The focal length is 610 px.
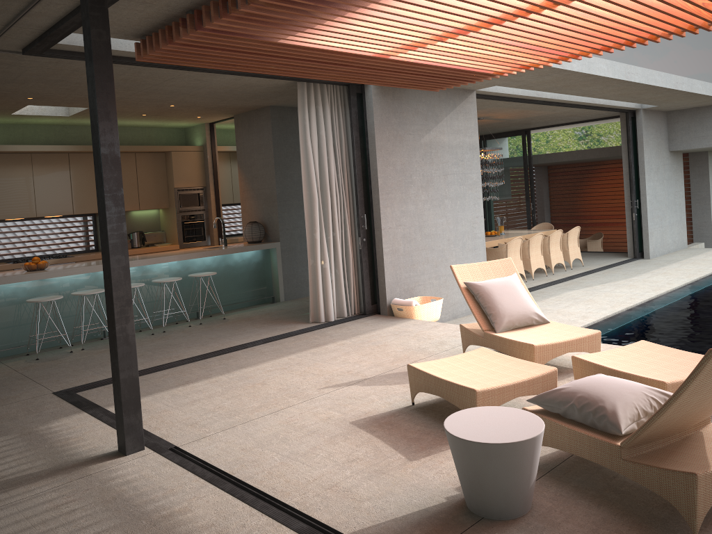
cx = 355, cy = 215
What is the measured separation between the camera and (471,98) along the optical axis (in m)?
9.06

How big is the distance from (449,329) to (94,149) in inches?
168

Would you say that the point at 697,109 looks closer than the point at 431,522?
No

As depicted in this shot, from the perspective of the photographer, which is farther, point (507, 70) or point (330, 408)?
point (507, 70)

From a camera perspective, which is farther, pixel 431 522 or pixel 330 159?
pixel 330 159

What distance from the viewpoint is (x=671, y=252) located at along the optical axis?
1423 cm

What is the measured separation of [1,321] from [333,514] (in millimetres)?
5448

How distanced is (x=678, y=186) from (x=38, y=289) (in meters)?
13.7

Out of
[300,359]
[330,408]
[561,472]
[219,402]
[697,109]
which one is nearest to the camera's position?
[561,472]

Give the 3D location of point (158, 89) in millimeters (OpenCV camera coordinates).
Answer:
(-2366, -1508, 7350)

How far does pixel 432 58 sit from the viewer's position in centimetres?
580

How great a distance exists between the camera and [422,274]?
820 centimetres

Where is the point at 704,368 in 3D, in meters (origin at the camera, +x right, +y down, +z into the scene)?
(1.40, 0.62, 2.47)

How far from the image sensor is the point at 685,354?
4.23 m

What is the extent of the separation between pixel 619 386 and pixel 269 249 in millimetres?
6721

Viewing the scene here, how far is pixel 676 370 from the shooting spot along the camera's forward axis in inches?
154

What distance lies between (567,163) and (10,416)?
16213mm

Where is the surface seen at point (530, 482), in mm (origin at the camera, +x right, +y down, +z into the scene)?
(804, 1230, 2827)

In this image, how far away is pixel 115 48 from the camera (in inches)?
214

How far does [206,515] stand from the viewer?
3.01 metres

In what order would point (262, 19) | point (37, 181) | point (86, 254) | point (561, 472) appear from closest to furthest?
point (561, 472), point (262, 19), point (37, 181), point (86, 254)

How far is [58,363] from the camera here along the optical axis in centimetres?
634

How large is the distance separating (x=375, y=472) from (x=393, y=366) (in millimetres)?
2057
